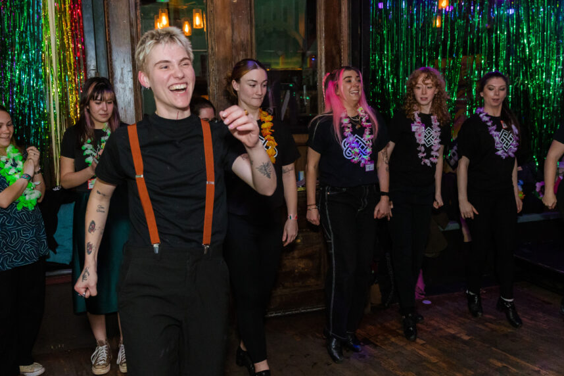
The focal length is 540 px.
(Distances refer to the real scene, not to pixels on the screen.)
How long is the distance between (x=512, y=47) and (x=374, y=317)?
3.00m

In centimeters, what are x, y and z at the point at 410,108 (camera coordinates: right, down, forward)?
(80, -49, 333)

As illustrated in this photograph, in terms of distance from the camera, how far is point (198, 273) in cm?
165

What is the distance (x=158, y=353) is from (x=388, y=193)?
2.02m

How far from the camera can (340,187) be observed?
116 inches

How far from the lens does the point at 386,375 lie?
2.89 metres

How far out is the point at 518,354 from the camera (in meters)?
3.10

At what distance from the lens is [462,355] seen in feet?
10.2

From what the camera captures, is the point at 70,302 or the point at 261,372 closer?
the point at 261,372

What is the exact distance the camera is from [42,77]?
368cm

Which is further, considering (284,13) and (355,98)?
(284,13)

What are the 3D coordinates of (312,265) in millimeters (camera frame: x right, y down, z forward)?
(215, 542, 3761)

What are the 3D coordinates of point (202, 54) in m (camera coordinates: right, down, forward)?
(-0.56, -0.95, 3.82)

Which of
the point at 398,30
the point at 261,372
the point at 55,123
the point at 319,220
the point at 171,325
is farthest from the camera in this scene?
the point at 398,30

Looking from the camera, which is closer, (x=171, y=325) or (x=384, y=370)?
(x=171, y=325)

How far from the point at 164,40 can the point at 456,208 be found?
11.1 feet

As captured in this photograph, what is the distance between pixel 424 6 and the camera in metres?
4.70

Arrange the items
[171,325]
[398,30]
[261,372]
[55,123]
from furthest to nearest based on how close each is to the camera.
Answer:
[398,30]
[55,123]
[261,372]
[171,325]

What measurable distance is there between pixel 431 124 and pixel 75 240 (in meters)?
2.17

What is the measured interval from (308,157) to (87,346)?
1.84 m

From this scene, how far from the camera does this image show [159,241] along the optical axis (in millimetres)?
1630

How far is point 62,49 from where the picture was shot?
362 centimetres

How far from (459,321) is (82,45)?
123 inches
